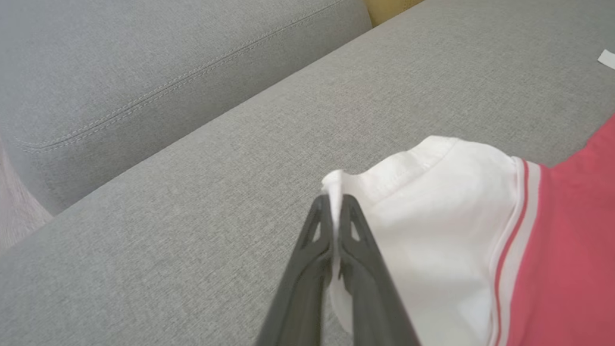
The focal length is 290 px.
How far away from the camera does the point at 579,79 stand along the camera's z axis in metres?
0.231

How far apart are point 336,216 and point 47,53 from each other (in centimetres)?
47.0

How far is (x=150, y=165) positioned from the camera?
259mm

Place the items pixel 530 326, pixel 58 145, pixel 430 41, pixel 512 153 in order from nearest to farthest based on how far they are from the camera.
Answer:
pixel 530 326
pixel 512 153
pixel 430 41
pixel 58 145

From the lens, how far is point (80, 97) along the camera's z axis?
342 millimetres

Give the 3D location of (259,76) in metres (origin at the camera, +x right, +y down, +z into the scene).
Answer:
(-0.065, -0.134, 0.414)

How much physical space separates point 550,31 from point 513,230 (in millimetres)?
270

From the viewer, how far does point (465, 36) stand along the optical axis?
0.291 m

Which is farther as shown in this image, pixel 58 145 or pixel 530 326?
pixel 58 145

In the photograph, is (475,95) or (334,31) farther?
(334,31)

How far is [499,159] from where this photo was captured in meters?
0.155

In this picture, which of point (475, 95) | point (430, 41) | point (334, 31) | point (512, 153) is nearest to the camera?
point (512, 153)

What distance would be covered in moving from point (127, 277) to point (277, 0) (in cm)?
40.4

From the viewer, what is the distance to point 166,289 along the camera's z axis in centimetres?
17.5

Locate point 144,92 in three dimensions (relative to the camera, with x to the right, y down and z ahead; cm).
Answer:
(-19.0, -9.4, 35.6)

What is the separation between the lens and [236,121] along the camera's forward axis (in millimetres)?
274

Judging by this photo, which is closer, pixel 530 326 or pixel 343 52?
pixel 530 326

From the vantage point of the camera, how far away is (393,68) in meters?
0.274

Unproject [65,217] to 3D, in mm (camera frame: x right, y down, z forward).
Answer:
(-186, 34, 235)

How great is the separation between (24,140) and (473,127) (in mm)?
454

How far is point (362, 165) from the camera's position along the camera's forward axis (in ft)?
0.669

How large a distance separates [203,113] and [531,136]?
0.355 meters

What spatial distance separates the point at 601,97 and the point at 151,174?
38.2cm
